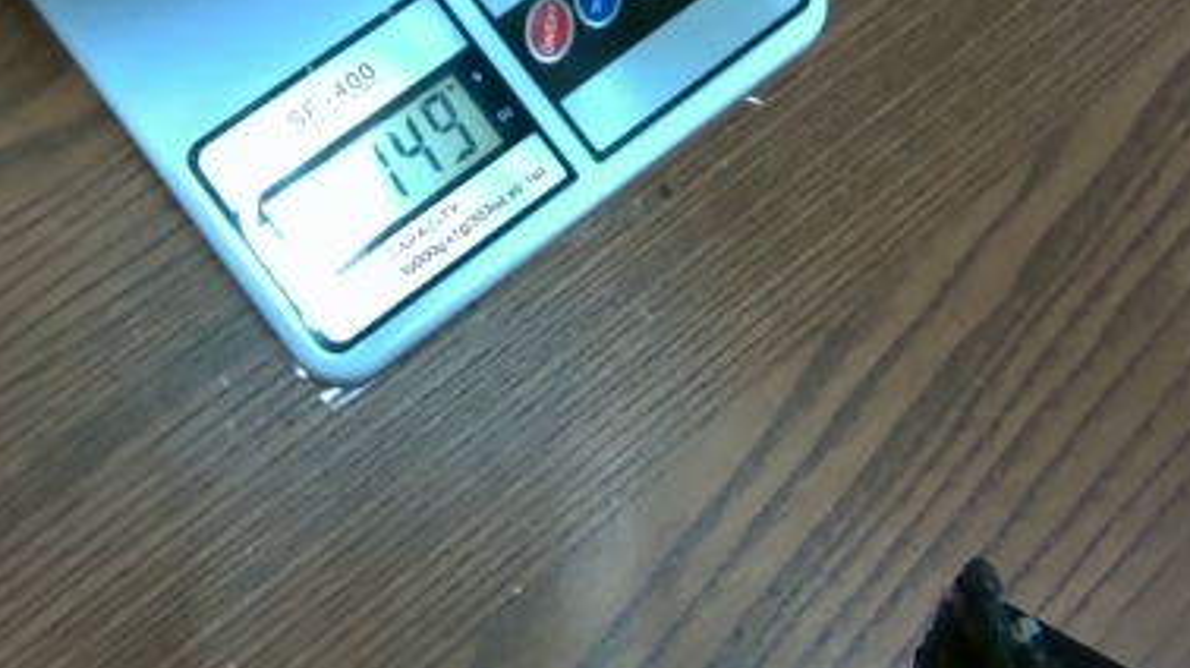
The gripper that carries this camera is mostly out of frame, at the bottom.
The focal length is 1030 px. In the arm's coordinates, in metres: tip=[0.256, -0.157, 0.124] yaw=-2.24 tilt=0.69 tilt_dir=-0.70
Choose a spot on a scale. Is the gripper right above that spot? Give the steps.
Scale: pixel (404, 152)
Spot straight below the gripper: (432, 576)
Offset right in the image ≈ -0.007 m
Offset up in the image ≈ 0.091 m
Image right, in the arm's axes = (cos(yaw), sin(yaw)) = (cos(-2.24), sin(-2.24)) = (-0.620, -0.784)
Image up, in the arm's axes = (-sin(yaw), cos(yaw)) = (0.784, -0.620)
Move = offset right * image right + offset up * image up = -0.007 * (-0.620, -0.784) + 0.091 * (0.784, -0.620) = (0.076, -0.051) m
Goal = tip + move = (0.256, -0.157) + (0.076, -0.051) = (0.332, -0.208) m
Distance to move = sqrt(0.076^2 + (-0.051)^2) = 0.092 m
Lined up (within 0.02 m)? 0.092 >= 0.02, so no
